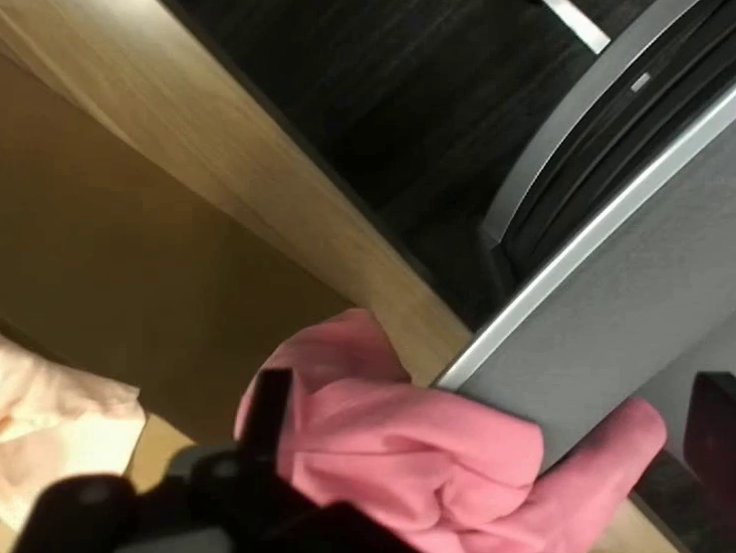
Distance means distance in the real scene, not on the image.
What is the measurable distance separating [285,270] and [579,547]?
0.37 m

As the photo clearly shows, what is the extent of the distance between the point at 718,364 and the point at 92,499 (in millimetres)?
816

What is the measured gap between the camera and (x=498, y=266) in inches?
31.40

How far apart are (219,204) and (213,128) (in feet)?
0.22

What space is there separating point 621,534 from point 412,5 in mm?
880

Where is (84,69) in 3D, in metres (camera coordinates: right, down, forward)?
(-0.239, -0.174, 0.623)

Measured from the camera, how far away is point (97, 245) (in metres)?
0.51

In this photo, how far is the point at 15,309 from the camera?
42.2 cm

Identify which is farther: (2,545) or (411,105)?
(411,105)

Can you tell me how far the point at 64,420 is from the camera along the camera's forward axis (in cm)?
39.5

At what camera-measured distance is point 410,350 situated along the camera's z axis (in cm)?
68.3

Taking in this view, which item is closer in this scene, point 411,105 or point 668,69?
point 668,69

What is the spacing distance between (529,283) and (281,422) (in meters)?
0.16

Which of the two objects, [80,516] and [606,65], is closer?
[80,516]

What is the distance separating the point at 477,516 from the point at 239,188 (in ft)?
1.36

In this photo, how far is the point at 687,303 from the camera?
0.907ft

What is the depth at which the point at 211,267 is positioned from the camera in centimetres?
57.8

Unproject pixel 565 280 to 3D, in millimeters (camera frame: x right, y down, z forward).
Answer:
(70, 1, 264)

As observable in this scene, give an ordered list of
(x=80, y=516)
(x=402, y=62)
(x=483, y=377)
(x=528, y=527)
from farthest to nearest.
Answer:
(x=402, y=62)
(x=528, y=527)
(x=483, y=377)
(x=80, y=516)

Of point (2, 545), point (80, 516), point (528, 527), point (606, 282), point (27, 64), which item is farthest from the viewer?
point (27, 64)

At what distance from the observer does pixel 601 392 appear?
0.30 meters

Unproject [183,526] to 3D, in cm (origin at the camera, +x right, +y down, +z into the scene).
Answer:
(-2.8, 3.8, 10.9)

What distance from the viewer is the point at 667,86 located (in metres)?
0.70
